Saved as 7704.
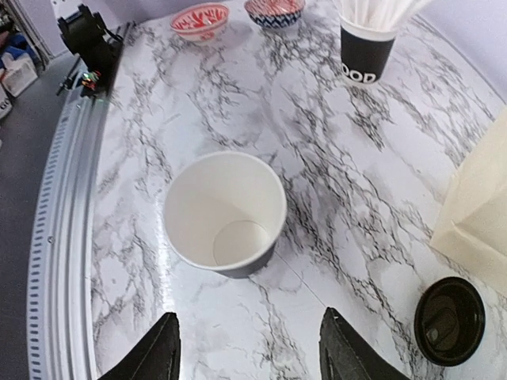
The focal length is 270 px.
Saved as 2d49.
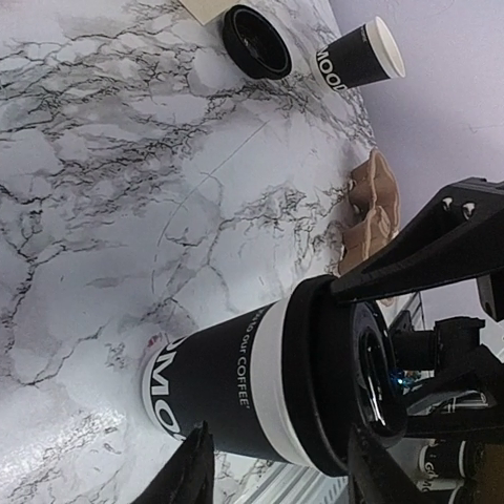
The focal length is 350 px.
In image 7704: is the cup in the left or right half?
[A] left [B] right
[B]
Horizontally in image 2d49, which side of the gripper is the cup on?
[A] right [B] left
[A]
